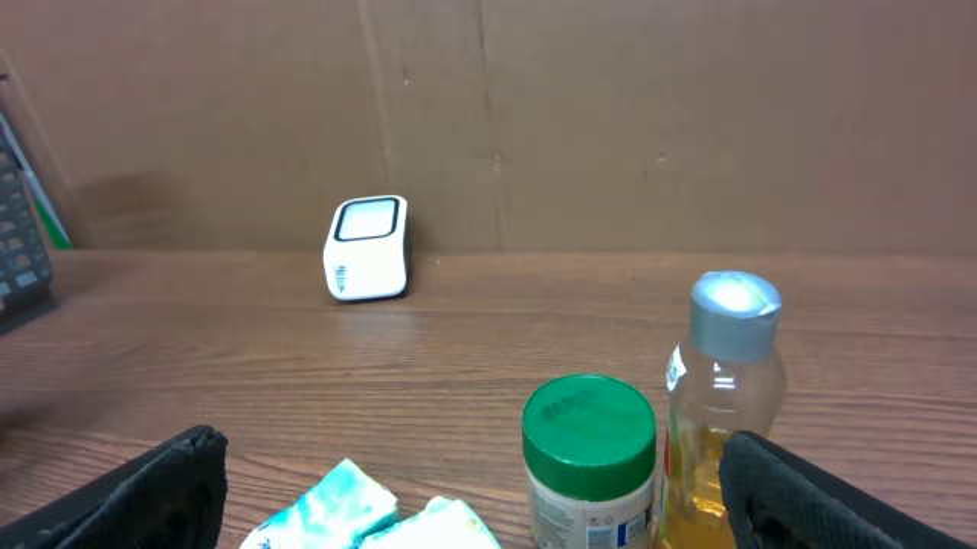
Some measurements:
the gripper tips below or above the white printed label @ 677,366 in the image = below
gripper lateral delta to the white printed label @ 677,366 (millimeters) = right by 79
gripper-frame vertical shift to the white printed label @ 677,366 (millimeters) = down by 50
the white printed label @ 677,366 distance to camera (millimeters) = 205
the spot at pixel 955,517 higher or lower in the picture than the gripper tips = lower
